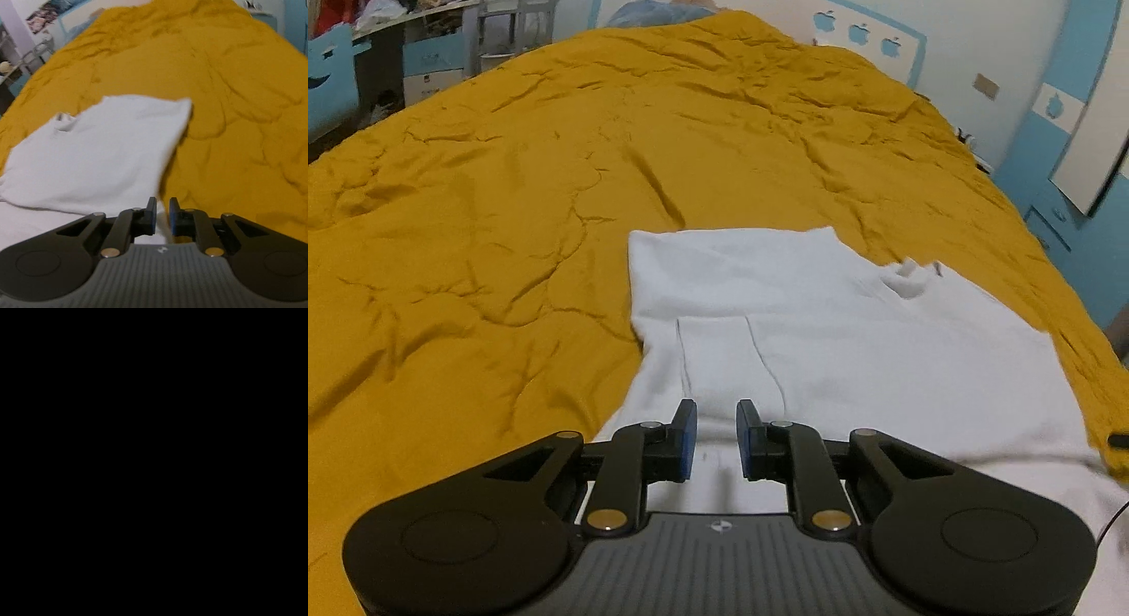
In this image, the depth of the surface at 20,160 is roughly 34.6 centimeters.
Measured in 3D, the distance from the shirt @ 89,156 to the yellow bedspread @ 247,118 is 24.5 centimeters.
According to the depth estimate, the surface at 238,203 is 15.2 centimeters from the camera.
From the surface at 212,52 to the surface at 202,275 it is 47.7 centimeters.
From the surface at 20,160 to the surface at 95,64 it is 49.7 centimeters.
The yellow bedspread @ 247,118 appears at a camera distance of 22.3 centimeters.
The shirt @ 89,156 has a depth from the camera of 26.9 centimeters.
